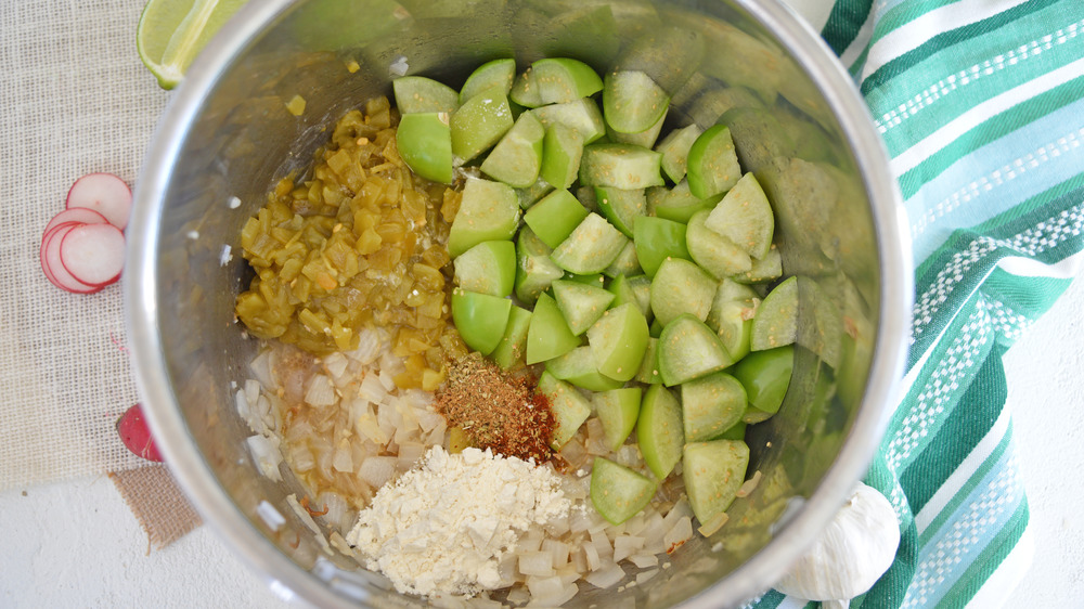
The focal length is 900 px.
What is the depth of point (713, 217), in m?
0.32
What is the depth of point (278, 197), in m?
0.34
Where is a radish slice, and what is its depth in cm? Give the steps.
Position in the image: (57, 266)
Edge pixels: (50, 231), (76, 293)
Size in the image = sqrt((76 - 50)**2 + (293 - 231)**2) = 67 px
Real size ~ 2.6 cm
Depth = focal length * real size / size in the image = 900 * 2.6 / 67 = 34.9 cm
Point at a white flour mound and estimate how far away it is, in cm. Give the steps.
Position in the image: (455, 519)
Edge pixels: (364, 554), (559, 480)
Size in the image = sqrt((559 - 364)**2 + (554 - 480)**2) = 209 px
Real size ~ 7.3 cm
Depth = focal length * real size / size in the image = 900 * 7.3 / 209 = 31.4 cm
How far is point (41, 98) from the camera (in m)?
0.37
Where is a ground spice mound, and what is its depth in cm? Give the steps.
Position in the image: (498, 410)
Edge pixels: (448, 375), (552, 451)
Size in the image = sqrt((552 - 448)**2 + (451 - 375)**2) = 129 px
Real size ~ 4.7 cm
Depth = focal length * real size / size in the image = 900 * 4.7 / 129 = 32.8 cm
